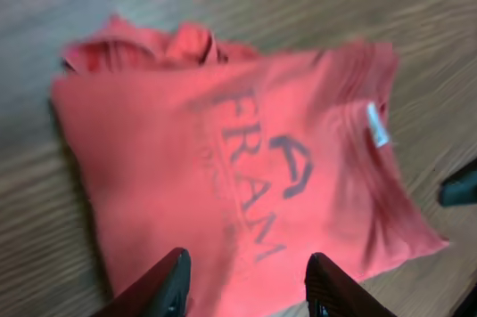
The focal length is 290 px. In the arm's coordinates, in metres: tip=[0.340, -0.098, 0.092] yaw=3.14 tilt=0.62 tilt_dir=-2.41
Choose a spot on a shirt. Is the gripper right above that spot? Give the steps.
Shirt: pixel (232, 152)
Where the gripper would land: (185, 213)
Gap right in the picture ≈ 0.030 m
Gap up in the picture ≈ 0.034 m
Picture right, in the arm's axes = (cos(yaw), sin(yaw)) = (cos(3.14), sin(3.14)) = (-1.000, 0.002)
Picture up, in the arm's axes = (-sin(yaw), cos(yaw)) = (-0.002, -1.000)
Move = gap right × picture right + gap up × picture up = 0.030 × (-1.000, 0.002) + 0.034 × (-0.002, -1.000) = (-0.030, -0.034) m
Goal = tip + move = (0.340, -0.098) + (-0.030, -0.034) = (0.310, -0.132) m
Distance to move = √((-0.030)² + (-0.034)²) = 0.045 m
Lined up (within 0.02 m)? 0.045 ≥ 0.02, so no
